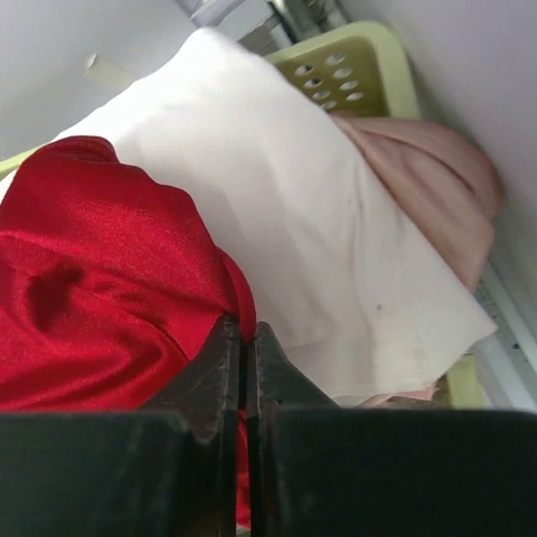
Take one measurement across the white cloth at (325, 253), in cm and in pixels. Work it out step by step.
Real size ≈ 16.8 cm
Edges: (144, 78), (446, 370)
Size in pixels = √((446 - 144)² + (370 - 78)²) = 420 px
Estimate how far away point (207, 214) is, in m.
0.185
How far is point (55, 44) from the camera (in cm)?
28.4
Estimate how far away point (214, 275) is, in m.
0.138
